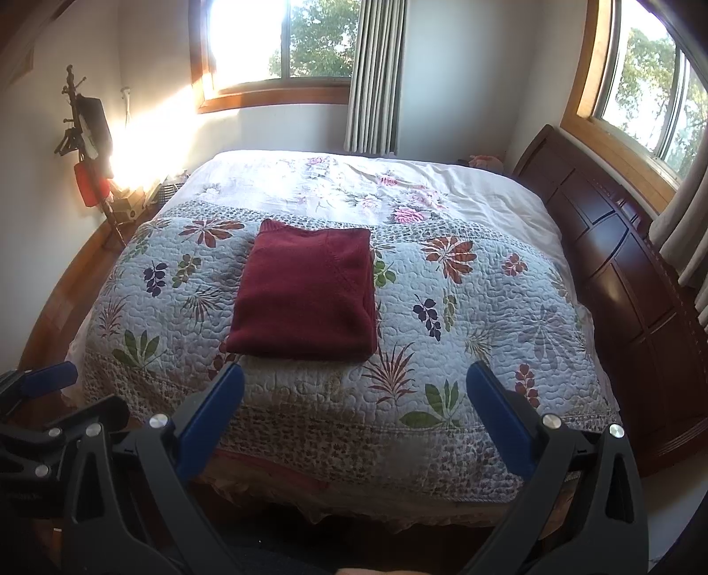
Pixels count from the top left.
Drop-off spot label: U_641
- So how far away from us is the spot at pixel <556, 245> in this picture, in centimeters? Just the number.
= 89.1
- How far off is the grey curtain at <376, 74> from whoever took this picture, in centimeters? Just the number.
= 138.9
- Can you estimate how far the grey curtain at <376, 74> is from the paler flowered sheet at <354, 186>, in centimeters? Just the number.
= 98.6
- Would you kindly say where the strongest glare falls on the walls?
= On the left wall, near the stand.
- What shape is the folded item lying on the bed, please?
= Roughly rectangular.
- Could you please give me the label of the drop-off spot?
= U_641
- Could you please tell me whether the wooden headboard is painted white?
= No, it's dark reddish-brown.
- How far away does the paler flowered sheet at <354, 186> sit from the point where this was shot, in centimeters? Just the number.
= 119.0
